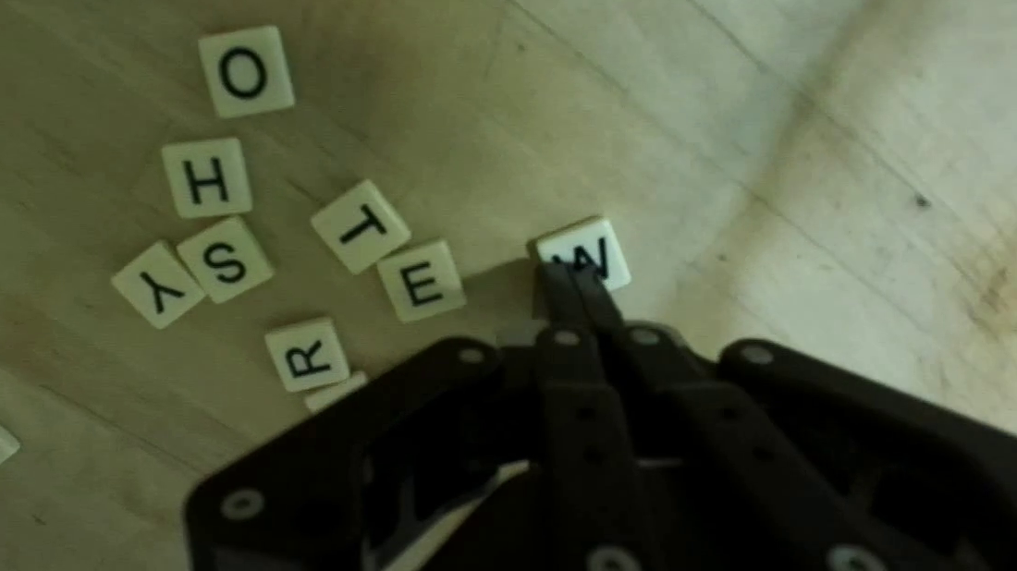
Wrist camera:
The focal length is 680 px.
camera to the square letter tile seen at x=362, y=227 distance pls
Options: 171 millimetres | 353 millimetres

171 millimetres

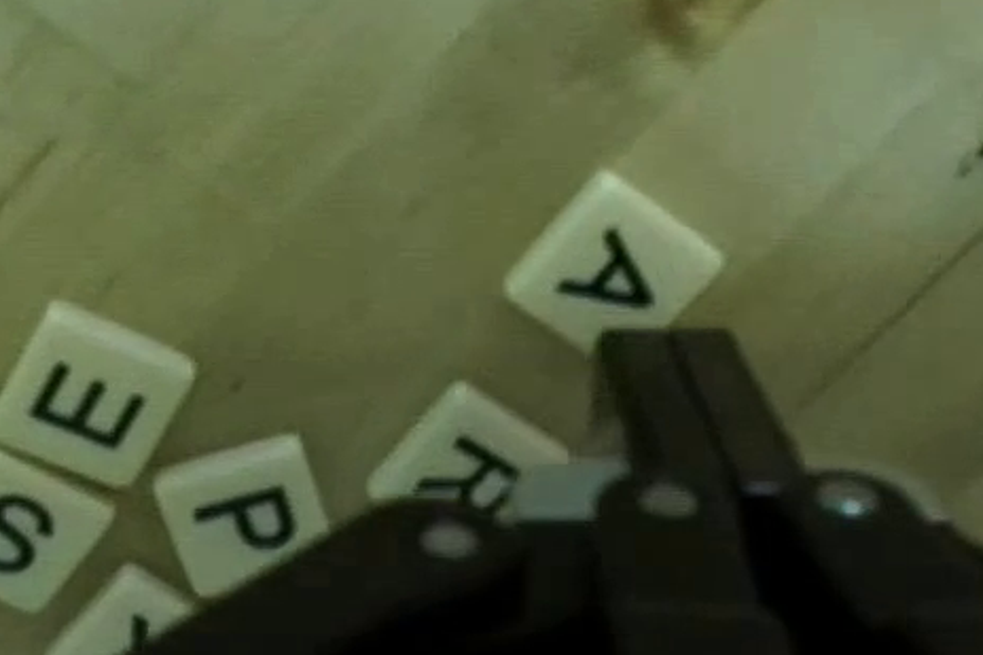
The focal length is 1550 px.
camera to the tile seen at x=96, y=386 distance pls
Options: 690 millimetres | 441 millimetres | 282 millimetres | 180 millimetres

180 millimetres

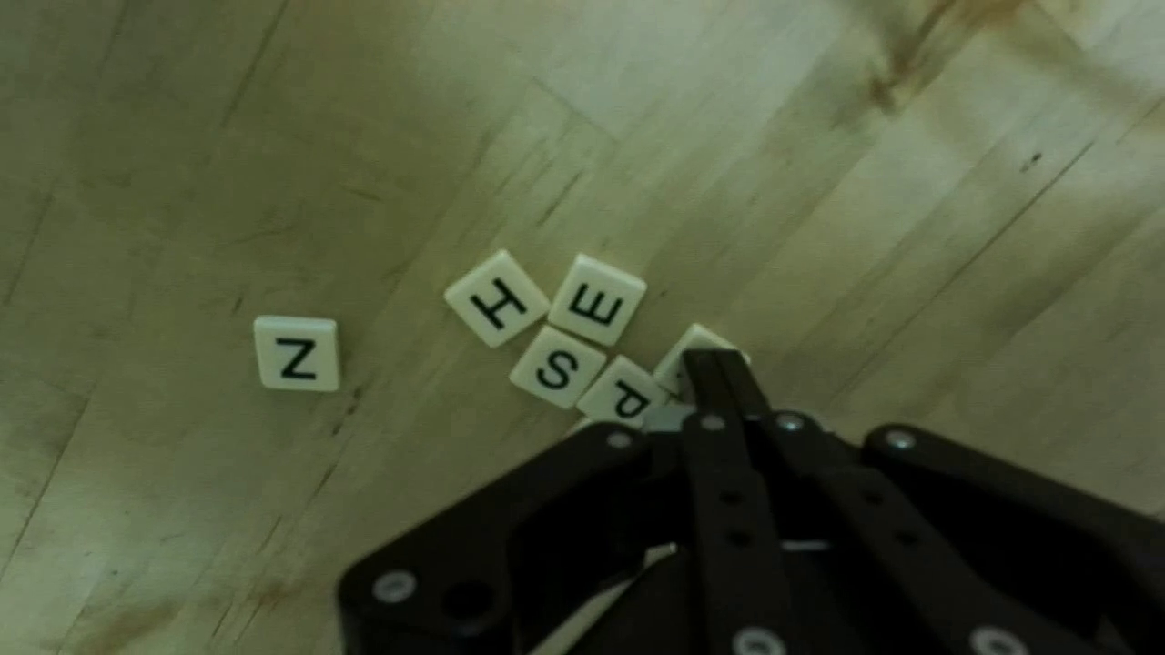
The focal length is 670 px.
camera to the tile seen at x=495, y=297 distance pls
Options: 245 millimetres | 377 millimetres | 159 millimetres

159 millimetres

